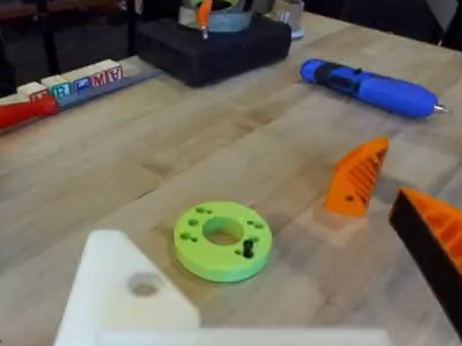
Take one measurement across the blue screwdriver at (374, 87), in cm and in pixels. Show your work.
Real span ≈ 4.1 cm
Edges: (370, 104), (378, 76)
Apparent span = √((378 − 370)² + (104 − 76)²) = 29 px
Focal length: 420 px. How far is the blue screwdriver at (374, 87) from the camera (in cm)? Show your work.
Depth = focal length × real span ÷ apparent span = 420 × 4.1 ÷ 29 = 59.4 cm
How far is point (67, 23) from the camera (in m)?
3.540
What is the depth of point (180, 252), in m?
0.367
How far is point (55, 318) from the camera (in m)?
0.330
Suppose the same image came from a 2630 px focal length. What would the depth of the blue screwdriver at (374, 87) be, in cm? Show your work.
Depth = focal length × real span ÷ apparent span = 2630 × 4.1 ÷ 29 = 371.8 cm
